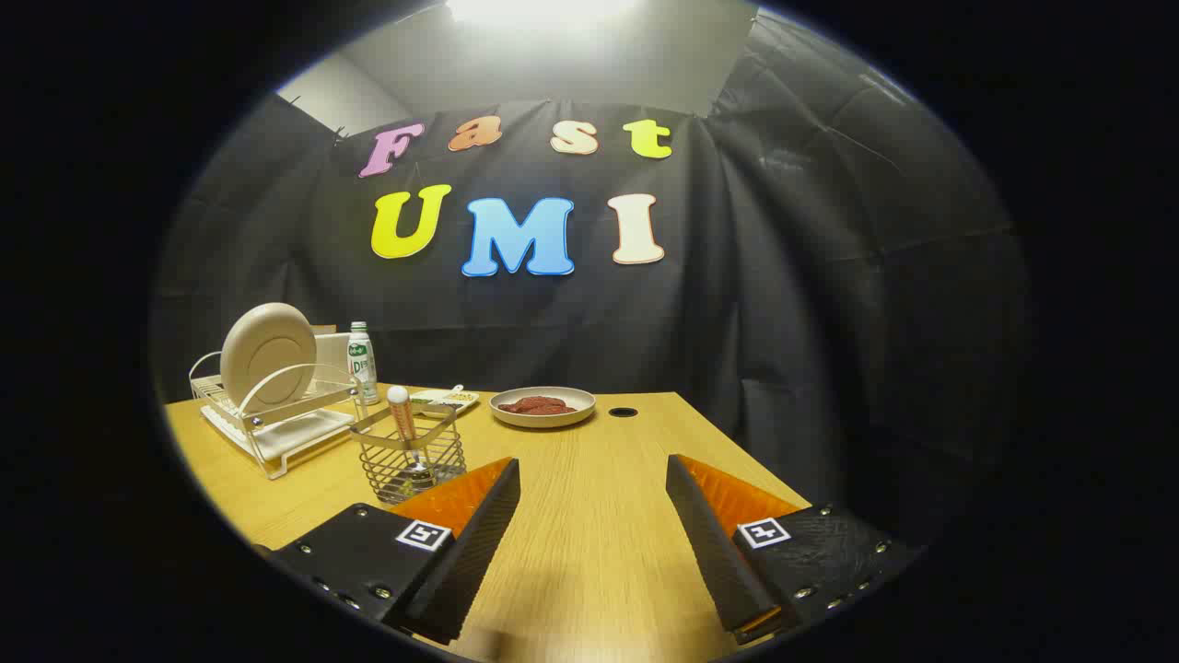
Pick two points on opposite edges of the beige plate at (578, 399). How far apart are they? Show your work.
Actual size ≈ 19.0 cm
Edges: (490, 407), (594, 407)
Size in the image = 594 − 490 = 104 px
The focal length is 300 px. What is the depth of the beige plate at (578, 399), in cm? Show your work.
Distance = focal length × actual size / size in the image = 300 × 19.0 / 104 = 54.8 cm
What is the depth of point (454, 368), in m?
0.813
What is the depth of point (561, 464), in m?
0.319
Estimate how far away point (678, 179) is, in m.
0.896
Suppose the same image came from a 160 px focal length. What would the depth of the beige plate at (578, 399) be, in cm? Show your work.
Distance = focal length × actual size / size in the image = 160 × 19.0 / 104 = 29.2 cm
